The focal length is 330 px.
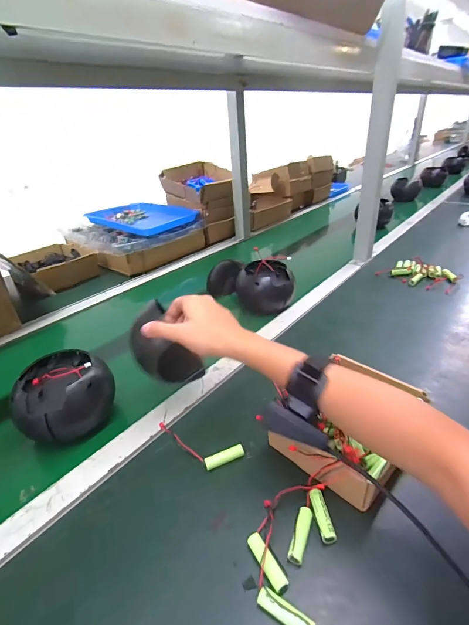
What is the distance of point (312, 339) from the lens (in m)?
0.627

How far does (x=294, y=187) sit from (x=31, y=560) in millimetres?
1387

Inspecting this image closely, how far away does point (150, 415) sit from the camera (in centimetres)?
48.2

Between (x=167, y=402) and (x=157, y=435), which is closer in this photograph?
(x=157, y=435)

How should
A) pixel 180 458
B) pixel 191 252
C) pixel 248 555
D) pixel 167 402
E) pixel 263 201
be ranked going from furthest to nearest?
pixel 263 201 → pixel 191 252 → pixel 167 402 → pixel 180 458 → pixel 248 555

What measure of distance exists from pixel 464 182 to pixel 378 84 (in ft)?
3.819

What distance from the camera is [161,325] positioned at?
0.365 metres

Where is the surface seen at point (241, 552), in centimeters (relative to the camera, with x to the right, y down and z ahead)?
(0.7, 23.7, 32.4)

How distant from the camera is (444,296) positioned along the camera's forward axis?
739 mm

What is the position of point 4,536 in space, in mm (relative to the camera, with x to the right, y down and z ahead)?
(-245, 239, 348)

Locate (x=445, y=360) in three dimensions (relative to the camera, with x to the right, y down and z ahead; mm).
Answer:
(365, 83, 567)

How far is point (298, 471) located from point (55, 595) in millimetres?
270

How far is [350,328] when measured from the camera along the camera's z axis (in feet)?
2.145

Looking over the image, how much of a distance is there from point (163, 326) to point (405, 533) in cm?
32.7

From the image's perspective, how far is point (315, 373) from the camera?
0.314m

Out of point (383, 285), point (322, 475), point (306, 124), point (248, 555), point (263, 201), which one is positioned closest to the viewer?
point (248, 555)

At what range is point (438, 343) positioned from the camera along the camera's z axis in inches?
24.37

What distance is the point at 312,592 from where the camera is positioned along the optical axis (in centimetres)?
29.7

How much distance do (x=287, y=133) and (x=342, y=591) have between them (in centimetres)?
217.4

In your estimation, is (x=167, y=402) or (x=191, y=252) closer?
(x=167, y=402)

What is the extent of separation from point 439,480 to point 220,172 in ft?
3.872

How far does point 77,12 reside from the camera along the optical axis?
11.59 inches

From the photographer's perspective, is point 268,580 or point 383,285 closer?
point 268,580
